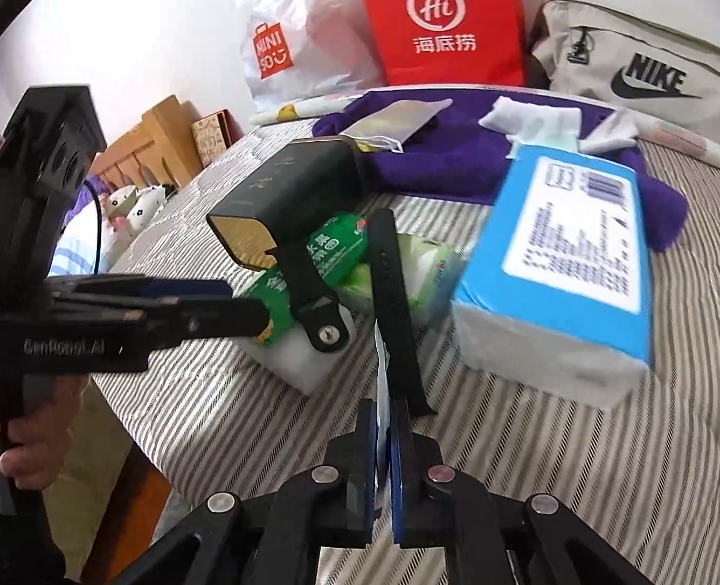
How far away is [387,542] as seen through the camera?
0.411ft

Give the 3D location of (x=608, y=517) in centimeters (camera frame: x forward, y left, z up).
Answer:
(9.7, -11.8, -10.5)

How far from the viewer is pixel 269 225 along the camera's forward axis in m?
0.216

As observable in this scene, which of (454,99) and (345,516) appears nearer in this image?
(345,516)

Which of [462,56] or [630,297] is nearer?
[630,297]

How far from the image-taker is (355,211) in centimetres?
29.6

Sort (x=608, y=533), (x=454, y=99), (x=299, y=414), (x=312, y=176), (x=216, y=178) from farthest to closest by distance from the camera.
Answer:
(x=216, y=178), (x=454, y=99), (x=312, y=176), (x=299, y=414), (x=608, y=533)

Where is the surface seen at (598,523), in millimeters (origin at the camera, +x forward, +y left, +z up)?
(97, -112, -107)

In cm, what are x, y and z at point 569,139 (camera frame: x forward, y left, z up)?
(24.3, -19.1, 14.9)

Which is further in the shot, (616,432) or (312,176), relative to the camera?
(312,176)

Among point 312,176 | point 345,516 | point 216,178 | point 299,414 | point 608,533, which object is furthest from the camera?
point 216,178

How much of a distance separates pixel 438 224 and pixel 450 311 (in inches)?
3.44

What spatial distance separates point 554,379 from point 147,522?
1.191m

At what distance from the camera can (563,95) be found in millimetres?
312

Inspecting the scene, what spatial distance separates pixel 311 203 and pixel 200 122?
88.4 centimetres

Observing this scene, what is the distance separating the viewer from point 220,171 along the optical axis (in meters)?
0.492

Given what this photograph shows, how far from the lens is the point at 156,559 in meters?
0.039

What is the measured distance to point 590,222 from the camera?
136 millimetres

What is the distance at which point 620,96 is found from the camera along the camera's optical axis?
276 millimetres

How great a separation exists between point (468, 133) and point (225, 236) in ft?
0.914

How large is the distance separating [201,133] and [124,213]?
533 mm

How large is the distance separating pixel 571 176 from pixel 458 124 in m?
0.236

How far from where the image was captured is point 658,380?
127 millimetres
